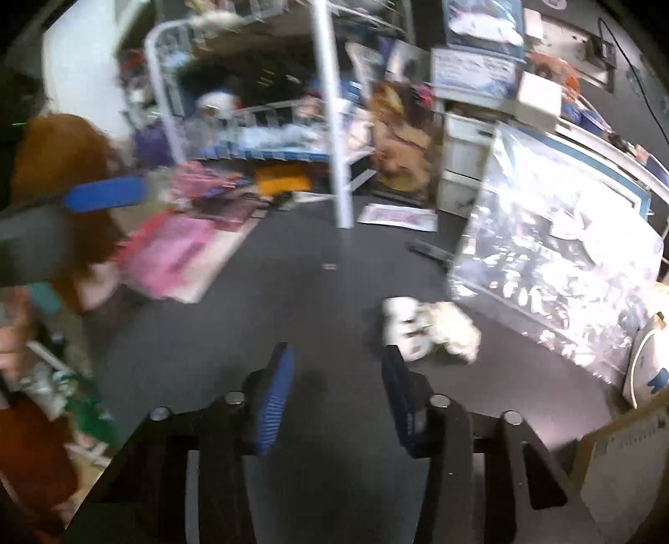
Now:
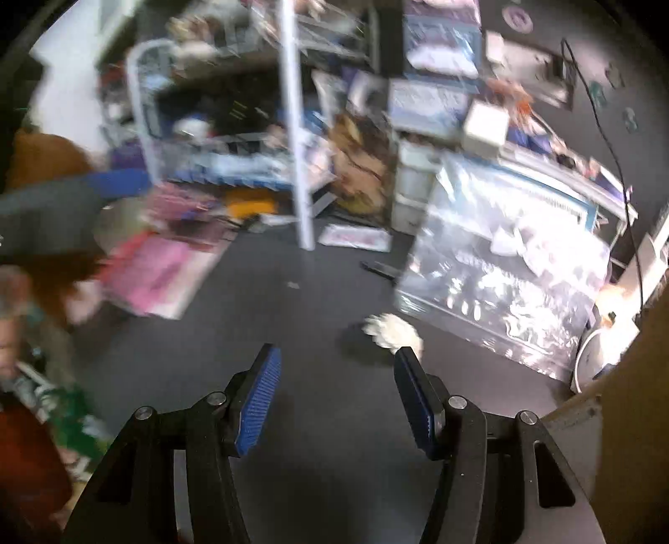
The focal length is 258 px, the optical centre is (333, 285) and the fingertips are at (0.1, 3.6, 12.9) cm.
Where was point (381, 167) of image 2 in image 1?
[426, 140]
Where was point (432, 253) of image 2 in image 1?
[488, 234]
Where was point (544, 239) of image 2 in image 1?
[601, 224]
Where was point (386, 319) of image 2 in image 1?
[438, 307]
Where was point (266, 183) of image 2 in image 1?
[299, 155]
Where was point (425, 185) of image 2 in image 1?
[475, 160]
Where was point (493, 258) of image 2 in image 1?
[552, 242]
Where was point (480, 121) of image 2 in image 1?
[534, 89]
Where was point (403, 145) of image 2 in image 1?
[449, 116]
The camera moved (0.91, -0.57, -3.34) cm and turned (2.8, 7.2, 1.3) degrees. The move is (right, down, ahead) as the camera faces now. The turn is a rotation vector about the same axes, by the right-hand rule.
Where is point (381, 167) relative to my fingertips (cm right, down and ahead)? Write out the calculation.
In image 1: (426, 140)
Lens distortion: too large to triangulate
Depth by eye ≈ 29.9 cm
Right of the camera ≈ 6.1 cm
Down from the camera ≈ -14.9 cm
From the fingertips = (right, down, depth) - fingertips = (6.1, -14.9, 29.9) - (0.1, 3.6, 12.9) = (6.0, -18.5, 17.0) cm
Between the fingers? no
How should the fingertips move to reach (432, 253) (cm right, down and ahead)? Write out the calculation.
In image 1: (488, 234)
Lens distortion: too large to triangulate
Depth by eye ≈ 23.8 cm
Right of the camera ≈ 9.6 cm
Down from the camera ≈ -3.1 cm
From the fingertips = (right, down, depth) - fingertips = (9.6, -3.1, 23.8) - (0.1, 3.6, 12.9) = (9.5, -6.7, 10.9) cm
Between the fingers? no
